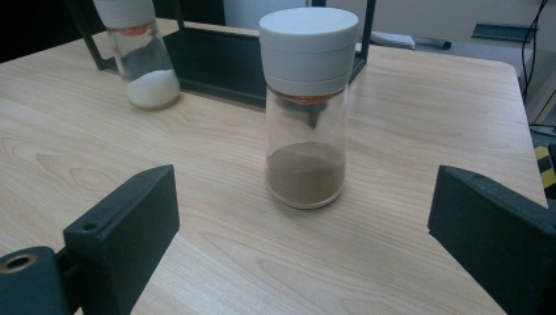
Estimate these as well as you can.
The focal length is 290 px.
Q1. Let me know the depth of the white-powder jar seen at (140, 55). A rough figure will do.
A1. 34 cm or so.

Q2. Nearer to camera: the rack seen at (217, 59), or the brown-powder jar seen at (308, 110)?
A2. Should be the brown-powder jar.

Q3. Is pixel (297, 30) nearer the camera than pixel (508, 147), or is it the reverse?
A3. Pretty sure it's pixel (297, 30).

